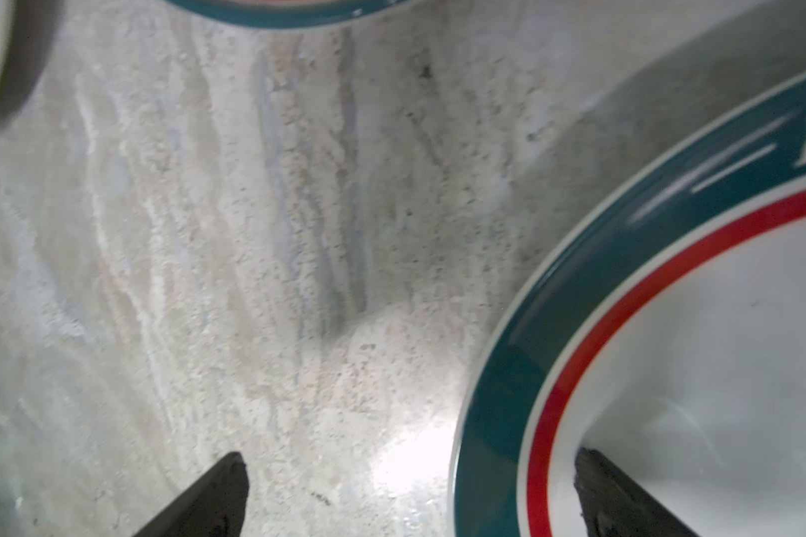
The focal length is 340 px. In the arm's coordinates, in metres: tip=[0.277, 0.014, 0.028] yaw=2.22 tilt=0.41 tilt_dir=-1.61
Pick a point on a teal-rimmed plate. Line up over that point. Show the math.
Teal-rimmed plate: pixel (707, 283)
Going straight down, the gripper lands at: (426, 420)
Offset right in the picture ≈ 0.069 m
Offset up in the picture ≈ 0.052 m
Picture right, in the arm's axes = (cos(yaw), sin(yaw)) = (cos(2.22), sin(2.22)) = (-0.605, 0.797)
Picture up, in the arm's axes = (-sin(yaw), cos(yaw)) = (-0.797, -0.605)
Move = offset right · picture right + offset up · picture up = 0.069 · (-0.605, 0.797) + 0.052 · (-0.797, -0.605) = (-0.083, 0.024) m
New position = tip + move = (0.277, 0.014) + (-0.083, 0.024) = (0.194, 0.038) m
Distance to move = √((-0.083)² + 0.024²) = 0.086 m
Lined up before moving (within 0.02 m)? 0.086 ≥ 0.02, so no
